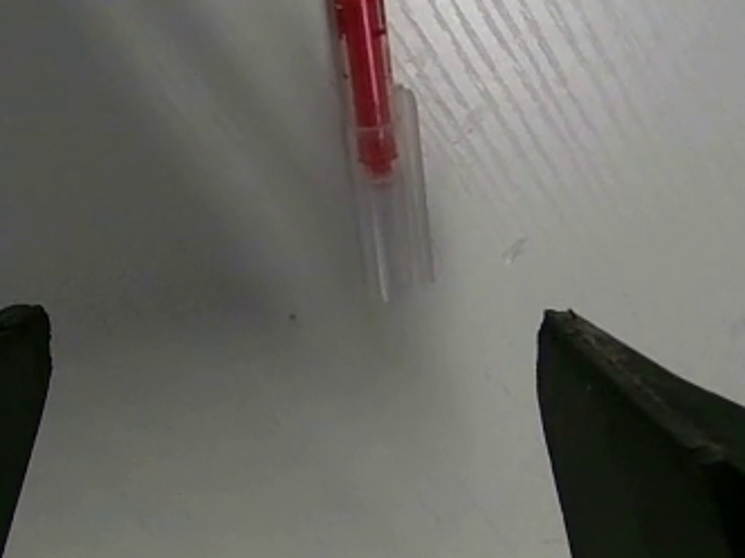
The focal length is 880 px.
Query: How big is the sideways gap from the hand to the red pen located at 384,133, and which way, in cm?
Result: 1.8 cm to the right
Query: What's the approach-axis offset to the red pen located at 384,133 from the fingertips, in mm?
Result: 46 mm
